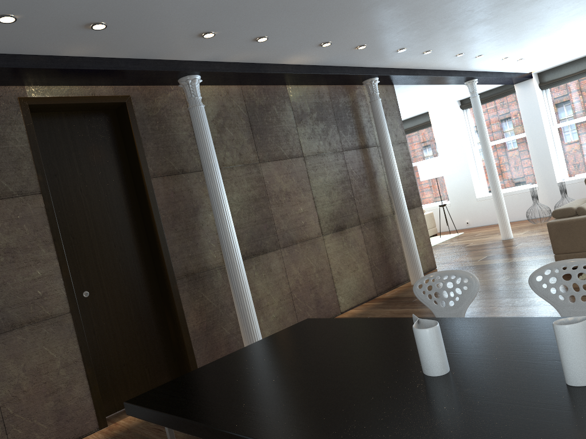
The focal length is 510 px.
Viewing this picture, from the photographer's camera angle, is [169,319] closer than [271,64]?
Yes

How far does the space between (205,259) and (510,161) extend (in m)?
8.75

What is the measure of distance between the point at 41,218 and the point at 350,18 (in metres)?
3.22

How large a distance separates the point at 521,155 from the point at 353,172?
616cm

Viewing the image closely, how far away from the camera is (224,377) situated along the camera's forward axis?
2.28 m

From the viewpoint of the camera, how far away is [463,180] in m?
11.9

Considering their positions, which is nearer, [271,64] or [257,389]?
[257,389]

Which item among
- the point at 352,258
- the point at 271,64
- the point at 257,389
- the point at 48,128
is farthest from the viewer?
the point at 352,258

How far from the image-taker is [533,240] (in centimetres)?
830

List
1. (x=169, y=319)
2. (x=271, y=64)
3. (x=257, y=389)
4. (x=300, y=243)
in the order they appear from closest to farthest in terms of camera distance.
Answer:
1. (x=257, y=389)
2. (x=169, y=319)
3. (x=271, y=64)
4. (x=300, y=243)

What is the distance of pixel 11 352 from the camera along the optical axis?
384cm

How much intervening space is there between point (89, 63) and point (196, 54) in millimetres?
976

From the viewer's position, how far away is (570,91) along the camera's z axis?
1034 cm

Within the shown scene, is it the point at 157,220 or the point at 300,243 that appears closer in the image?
the point at 157,220

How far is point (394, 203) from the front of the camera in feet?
23.1

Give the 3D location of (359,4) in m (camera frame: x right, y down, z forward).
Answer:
(0.57, -1.87, 4.41)

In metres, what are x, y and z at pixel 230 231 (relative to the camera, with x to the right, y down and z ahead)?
(-0.61, 0.12, 4.97)

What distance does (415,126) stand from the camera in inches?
506

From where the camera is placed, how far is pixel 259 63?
5.39m

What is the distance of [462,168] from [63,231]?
9.67m

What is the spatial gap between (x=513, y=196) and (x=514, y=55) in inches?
154

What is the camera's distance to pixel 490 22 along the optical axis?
234 inches

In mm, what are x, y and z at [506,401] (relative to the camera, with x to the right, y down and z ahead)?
(595, 509, 1416)
